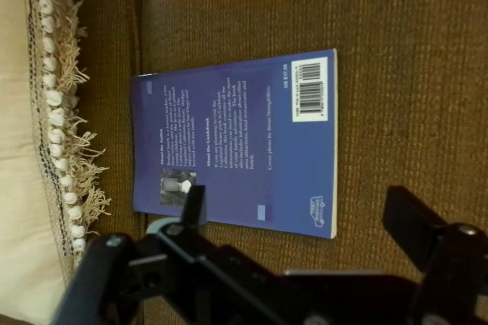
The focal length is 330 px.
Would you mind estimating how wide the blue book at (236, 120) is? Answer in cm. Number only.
15.7
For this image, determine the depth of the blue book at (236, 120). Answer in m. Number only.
0.320
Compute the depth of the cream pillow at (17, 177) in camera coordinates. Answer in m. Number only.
0.335
